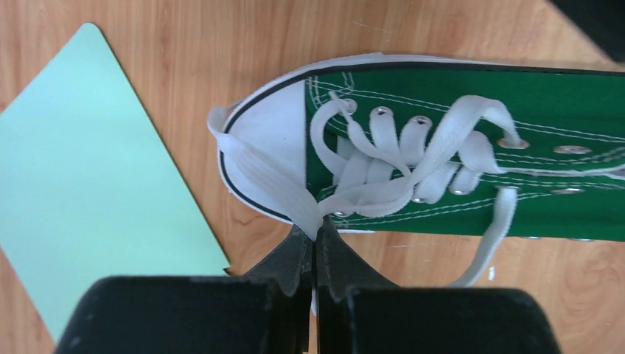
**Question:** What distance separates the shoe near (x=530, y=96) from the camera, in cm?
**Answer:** approximately 12.7 centimetres

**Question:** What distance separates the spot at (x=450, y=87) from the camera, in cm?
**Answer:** approximately 13.9 centimetres

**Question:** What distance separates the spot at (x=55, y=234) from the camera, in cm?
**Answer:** approximately 27.5 centimetres

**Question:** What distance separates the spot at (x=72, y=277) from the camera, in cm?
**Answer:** approximately 27.7 centimetres

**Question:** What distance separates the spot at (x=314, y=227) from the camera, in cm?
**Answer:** approximately 12.0 centimetres

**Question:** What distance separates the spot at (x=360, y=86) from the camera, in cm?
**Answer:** approximately 14.9 centimetres

